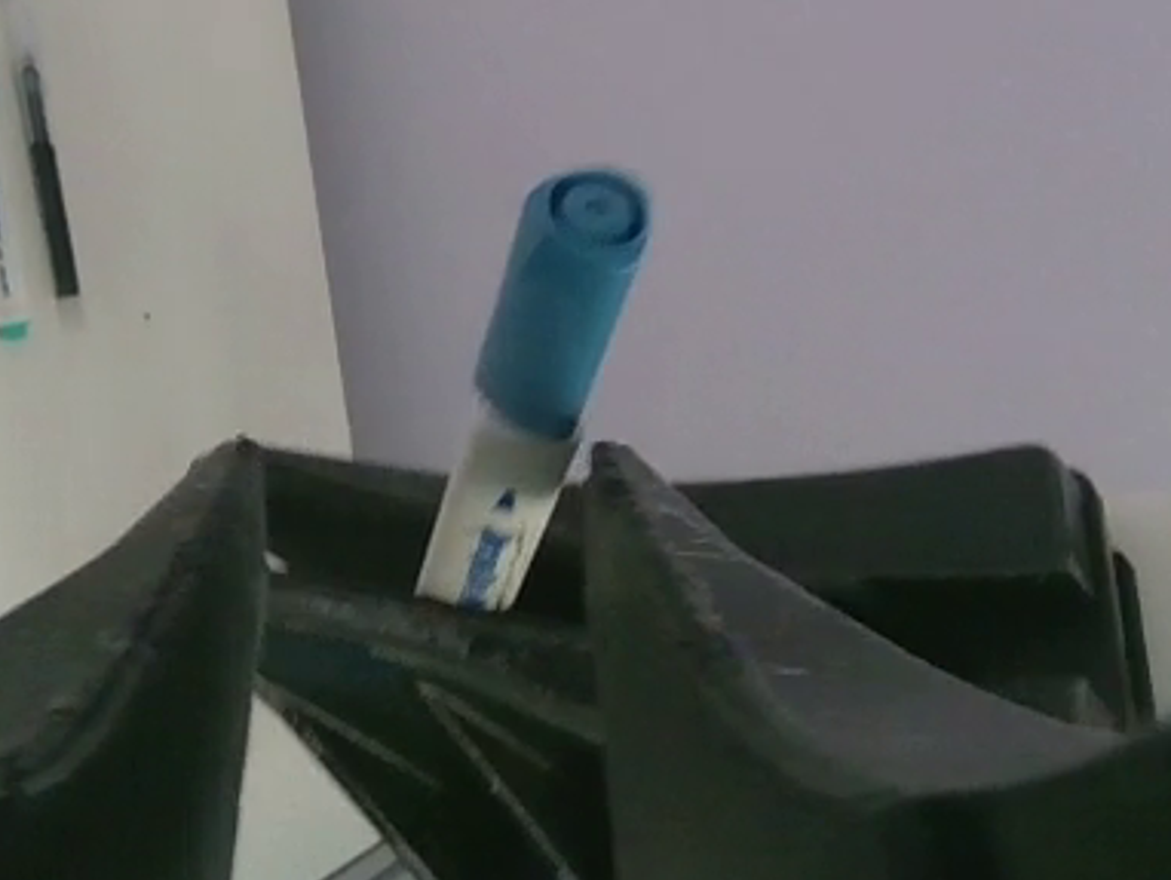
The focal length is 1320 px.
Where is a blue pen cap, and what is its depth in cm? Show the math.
Position in the image: (580, 240)
Endpoints: (504, 282), (616, 315)
Size in the image = √((616 − 504)² + (315 − 282)²) = 117 px
Physical size ≈ 1.1 cm
Distance = focal length × physical size / size in the image = 1320 × 1.1 / 117 = 12.4 cm
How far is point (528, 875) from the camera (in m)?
0.195
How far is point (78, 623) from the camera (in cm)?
9.5
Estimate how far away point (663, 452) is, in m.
0.734
